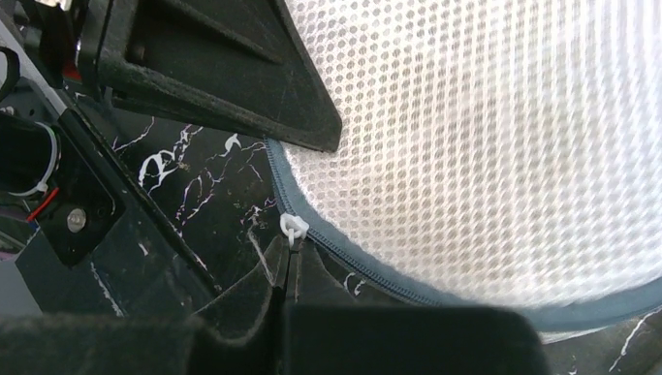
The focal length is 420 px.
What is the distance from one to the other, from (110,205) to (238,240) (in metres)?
0.120

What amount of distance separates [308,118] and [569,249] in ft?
0.291

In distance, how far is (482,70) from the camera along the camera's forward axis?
0.448ft

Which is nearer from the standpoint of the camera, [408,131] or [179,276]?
[408,131]

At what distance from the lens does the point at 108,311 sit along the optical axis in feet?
1.004

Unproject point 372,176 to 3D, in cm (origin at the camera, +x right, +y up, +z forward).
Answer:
(1.3, 0.3, 13.9)

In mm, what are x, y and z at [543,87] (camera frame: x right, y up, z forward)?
(65, 31, 132)

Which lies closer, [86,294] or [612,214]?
[612,214]

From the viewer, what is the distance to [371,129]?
0.469ft

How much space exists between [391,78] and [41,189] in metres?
0.322

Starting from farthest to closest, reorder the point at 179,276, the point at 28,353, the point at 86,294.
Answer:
the point at 86,294, the point at 179,276, the point at 28,353

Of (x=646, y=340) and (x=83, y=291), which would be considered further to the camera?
(x=83, y=291)

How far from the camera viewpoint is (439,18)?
142mm

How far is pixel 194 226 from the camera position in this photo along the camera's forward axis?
0.297 metres

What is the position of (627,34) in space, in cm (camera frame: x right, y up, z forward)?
(8.7, 4.5, 12.7)

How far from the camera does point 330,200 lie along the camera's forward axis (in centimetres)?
13.9

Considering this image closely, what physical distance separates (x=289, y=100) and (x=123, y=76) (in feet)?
0.168

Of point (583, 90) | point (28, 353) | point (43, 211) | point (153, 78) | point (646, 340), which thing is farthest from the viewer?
point (43, 211)

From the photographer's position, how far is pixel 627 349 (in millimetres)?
203

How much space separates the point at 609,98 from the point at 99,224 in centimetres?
33.5

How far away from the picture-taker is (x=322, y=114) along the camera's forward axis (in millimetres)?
144

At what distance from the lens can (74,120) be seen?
1.181 feet

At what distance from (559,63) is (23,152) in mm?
358
